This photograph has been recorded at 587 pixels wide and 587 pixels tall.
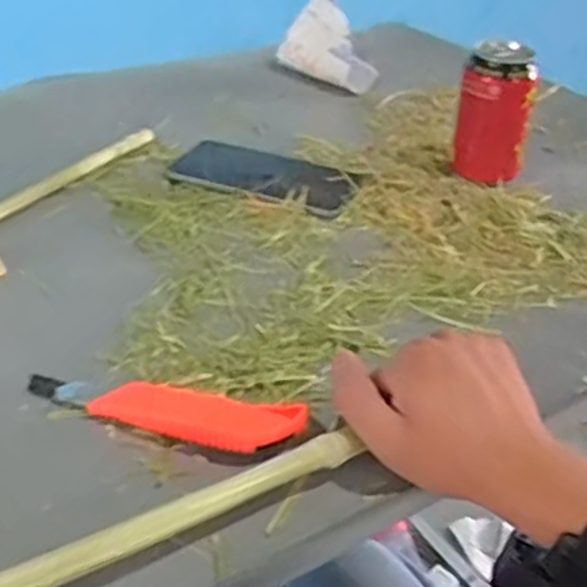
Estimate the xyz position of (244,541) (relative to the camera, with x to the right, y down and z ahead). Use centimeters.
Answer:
(-2.4, 12.3, 41.0)

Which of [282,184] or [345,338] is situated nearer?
[345,338]

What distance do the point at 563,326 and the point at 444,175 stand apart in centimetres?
23.1

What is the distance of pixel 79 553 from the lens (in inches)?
14.77

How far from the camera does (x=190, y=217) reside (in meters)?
0.675

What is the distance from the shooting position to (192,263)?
2.035 feet

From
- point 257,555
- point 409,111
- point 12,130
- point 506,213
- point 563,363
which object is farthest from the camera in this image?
point 409,111

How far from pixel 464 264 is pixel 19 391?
323 mm

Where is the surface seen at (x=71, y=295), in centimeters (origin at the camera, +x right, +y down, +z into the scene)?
(-15.3, 0.2, 58.6)

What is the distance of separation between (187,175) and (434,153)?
0.782ft

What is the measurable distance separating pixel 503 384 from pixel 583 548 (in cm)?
9.3

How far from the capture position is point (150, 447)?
463 millimetres

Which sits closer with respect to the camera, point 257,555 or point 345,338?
point 257,555

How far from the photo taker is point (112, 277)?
60.5 centimetres

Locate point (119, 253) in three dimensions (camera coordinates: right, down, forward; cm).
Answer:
(-13.0, -3.0, 63.3)

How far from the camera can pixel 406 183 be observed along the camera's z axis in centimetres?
73.5

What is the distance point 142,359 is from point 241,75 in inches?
19.12

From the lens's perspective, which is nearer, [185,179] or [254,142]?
[185,179]

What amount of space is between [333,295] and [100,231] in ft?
0.649

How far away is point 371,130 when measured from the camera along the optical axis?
2.756ft

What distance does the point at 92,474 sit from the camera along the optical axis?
1.470ft

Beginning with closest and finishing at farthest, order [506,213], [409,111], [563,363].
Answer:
1. [563,363]
2. [506,213]
3. [409,111]

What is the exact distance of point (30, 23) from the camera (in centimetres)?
221.3
